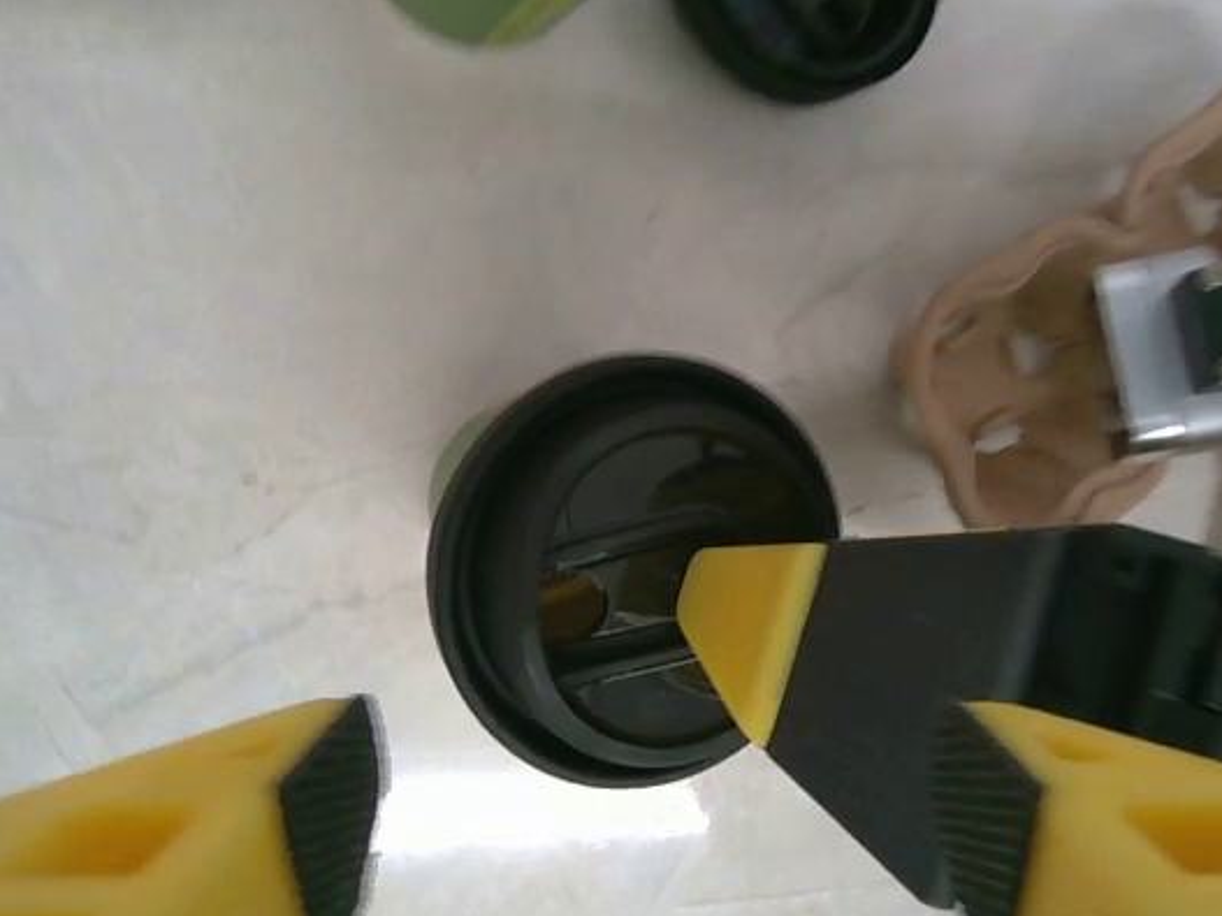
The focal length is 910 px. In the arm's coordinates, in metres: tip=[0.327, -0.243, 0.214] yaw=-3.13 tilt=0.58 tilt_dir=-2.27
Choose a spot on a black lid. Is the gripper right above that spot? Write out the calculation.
Black lid: at (631, 462)
Where the gripper would land: (485, 590)
Offset right in the image ≈ 0.028 m
Offset up in the image ≈ 0.022 m
Image right, in the arm's axes = (cos(yaw), sin(yaw)) = (cos(-3.13), sin(-3.13)) = (-1.000, -0.012)
Image up, in the arm's axes = (-sin(yaw), cos(yaw)) = (0.012, -1.000)
Move = offset right × image right + offset up × image up = 0.028 × (-1.000, -0.012) + 0.022 × (0.012, -1.000) = (-0.028, -0.022) m
Goal = tip + move = (0.327, -0.243) + (-0.028, -0.022) = (0.299, -0.265) m
Length of the move = √((-0.028)² + (-0.022)²) = 0.036 m
Lined up (within 0.02 m)? 0.036 ≥ 0.02, so no
